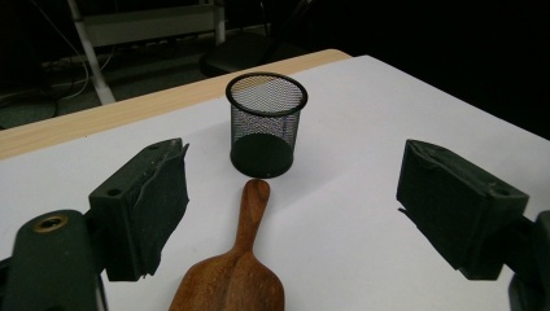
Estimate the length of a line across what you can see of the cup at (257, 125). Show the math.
Physical size ~ 7.4 cm
Endpoints: (231, 125), (297, 125)
Size in the image = 297 - 231 = 66 px
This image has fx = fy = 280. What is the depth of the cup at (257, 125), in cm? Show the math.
Distance from the camera = focal length * physical size / size in the image = 280 * 7.4 / 66 = 31.4 cm
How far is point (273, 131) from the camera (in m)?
0.299
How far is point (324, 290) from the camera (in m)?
0.254
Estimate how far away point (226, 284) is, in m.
0.208
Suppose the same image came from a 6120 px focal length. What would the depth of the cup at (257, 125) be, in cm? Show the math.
Distance from the camera = focal length * physical size / size in the image = 6120 * 7.4 / 66 = 686.2 cm
